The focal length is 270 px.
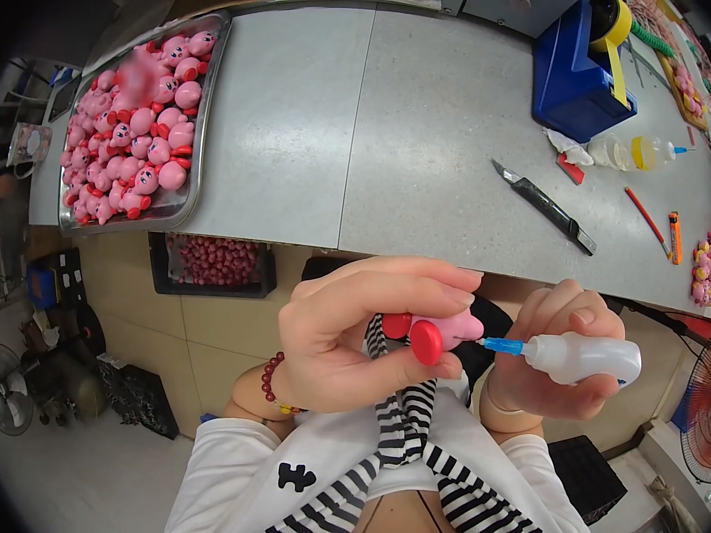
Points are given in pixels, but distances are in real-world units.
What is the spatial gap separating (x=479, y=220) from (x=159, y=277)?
1.260 meters

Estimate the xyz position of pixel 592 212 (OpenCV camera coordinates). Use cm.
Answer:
(25.5, -6.3, 20.8)

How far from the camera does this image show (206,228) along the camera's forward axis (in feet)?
0.779

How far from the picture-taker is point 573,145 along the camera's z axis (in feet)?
0.591

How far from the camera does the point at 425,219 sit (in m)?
0.226

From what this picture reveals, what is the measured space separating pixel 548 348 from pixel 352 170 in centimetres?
19.4

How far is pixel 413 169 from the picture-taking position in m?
0.218

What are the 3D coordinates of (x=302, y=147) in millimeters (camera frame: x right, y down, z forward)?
(-46, -103, 219)

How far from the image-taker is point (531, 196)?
20.7 cm

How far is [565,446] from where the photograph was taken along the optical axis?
3.316 ft

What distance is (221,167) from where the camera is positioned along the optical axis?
224mm

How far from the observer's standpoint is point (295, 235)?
0.766 feet

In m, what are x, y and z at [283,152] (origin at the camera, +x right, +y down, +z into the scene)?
(-0.064, -0.101, 0.221)

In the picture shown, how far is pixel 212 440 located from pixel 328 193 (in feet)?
0.845

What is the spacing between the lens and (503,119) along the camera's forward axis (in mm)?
202
